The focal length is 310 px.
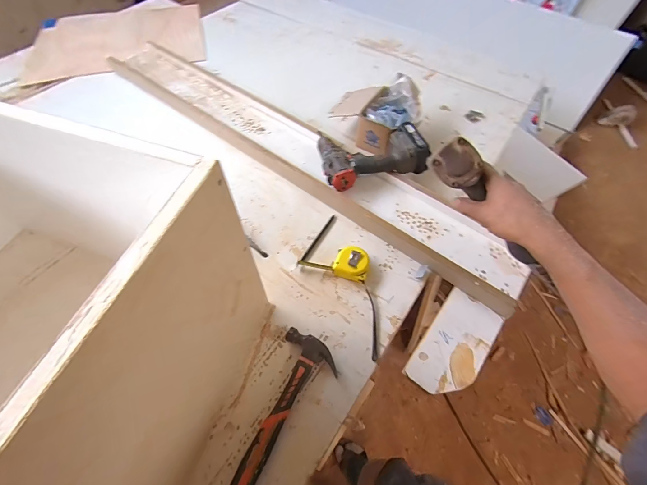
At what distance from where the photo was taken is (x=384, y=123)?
2.385 ft

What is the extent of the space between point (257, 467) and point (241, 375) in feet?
0.432

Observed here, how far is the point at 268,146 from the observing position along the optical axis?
0.789 m

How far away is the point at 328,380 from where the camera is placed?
51.7cm

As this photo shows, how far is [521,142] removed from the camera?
1.494m

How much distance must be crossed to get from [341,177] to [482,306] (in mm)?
380

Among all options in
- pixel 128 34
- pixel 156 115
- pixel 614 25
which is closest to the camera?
pixel 156 115

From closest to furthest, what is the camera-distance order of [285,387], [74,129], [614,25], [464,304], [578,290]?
1. [74,129]
2. [578,290]
3. [285,387]
4. [464,304]
5. [614,25]

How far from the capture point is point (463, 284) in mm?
599

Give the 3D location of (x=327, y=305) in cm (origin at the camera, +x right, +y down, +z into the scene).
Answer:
(0.8, 12.0, 58.4)

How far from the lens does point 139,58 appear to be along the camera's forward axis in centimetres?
98.4

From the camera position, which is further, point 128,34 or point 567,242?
point 128,34

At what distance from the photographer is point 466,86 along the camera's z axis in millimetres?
946

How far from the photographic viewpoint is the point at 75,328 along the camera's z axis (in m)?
0.201

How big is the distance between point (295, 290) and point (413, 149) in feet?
1.302

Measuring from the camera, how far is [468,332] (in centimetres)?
56.7

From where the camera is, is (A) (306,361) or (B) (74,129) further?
(A) (306,361)

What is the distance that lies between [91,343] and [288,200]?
544mm

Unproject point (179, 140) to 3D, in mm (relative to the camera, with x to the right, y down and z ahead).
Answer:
(-358, -254, 770)

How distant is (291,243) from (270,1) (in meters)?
1.208

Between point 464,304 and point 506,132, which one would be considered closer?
point 464,304

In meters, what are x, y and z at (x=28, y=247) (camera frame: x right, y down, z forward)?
(-0.597, 0.011, 0.625)

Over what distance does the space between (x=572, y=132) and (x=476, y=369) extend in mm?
2331
